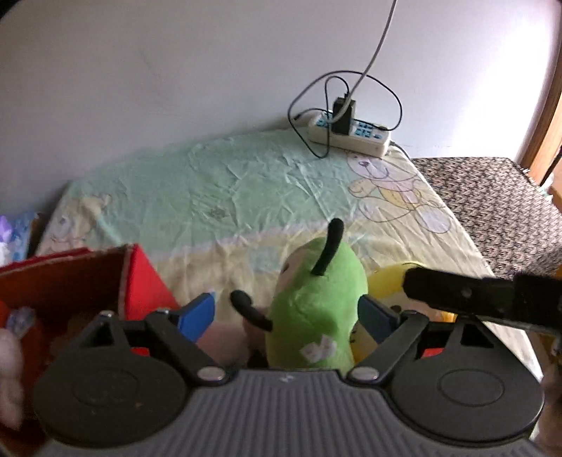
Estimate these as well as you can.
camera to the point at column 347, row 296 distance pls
Around 16.3 cm.
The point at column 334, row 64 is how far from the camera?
Around 45.6 cm.
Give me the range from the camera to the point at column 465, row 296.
Around 8.5 cm.
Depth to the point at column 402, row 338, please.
Around 7.5 cm.
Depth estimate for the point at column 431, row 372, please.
Around 5.6 cm.
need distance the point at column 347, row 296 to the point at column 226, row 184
Around 31.8 cm.
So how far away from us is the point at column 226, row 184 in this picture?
Around 41.9 cm.
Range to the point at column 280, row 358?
Around 13.8 cm.
